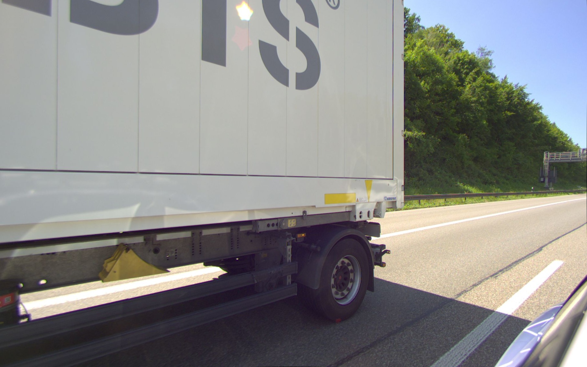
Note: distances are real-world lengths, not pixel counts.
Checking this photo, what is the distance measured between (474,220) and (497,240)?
184 inches

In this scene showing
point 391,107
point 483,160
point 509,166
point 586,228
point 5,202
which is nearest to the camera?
point 5,202

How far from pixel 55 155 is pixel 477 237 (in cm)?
948

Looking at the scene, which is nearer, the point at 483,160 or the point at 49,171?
the point at 49,171

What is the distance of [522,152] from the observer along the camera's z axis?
59130mm

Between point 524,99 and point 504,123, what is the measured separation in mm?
15308

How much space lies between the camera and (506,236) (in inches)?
337

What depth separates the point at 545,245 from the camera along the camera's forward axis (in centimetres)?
735

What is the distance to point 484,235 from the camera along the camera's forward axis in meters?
8.61

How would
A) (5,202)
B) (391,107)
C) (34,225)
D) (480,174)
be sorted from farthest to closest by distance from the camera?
(480,174)
(391,107)
(34,225)
(5,202)

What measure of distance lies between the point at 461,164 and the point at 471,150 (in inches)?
293

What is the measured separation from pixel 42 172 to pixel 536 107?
311 ft

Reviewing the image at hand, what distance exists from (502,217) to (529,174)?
211 feet

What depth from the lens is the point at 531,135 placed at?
67.3 meters

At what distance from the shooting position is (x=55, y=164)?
162 cm

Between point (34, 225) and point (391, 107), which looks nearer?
point (34, 225)

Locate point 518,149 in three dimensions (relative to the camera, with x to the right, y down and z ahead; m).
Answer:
(49.13, -6.29, 65.20)

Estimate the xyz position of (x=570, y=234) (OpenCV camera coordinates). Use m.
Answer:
(8.39, 1.56, 9.06)

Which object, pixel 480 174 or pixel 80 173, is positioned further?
pixel 480 174

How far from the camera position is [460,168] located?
42057 mm

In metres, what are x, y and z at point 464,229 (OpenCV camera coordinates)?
(5.65, 1.54, 9.78)

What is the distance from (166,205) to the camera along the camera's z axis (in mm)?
2012

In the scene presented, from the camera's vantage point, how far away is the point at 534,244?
7.37m
